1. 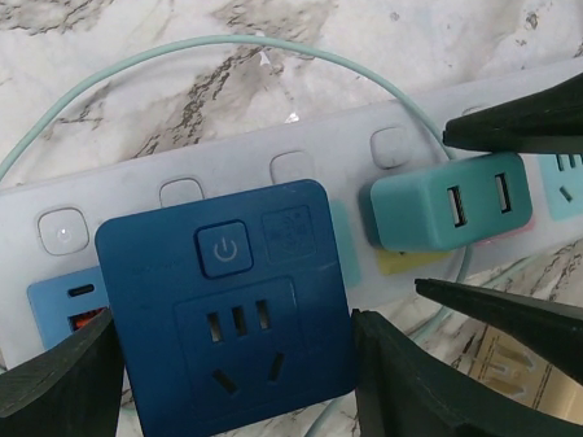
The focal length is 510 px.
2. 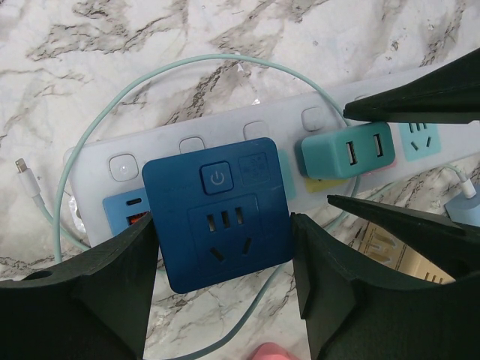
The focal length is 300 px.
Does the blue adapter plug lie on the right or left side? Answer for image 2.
right

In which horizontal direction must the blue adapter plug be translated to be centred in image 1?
left

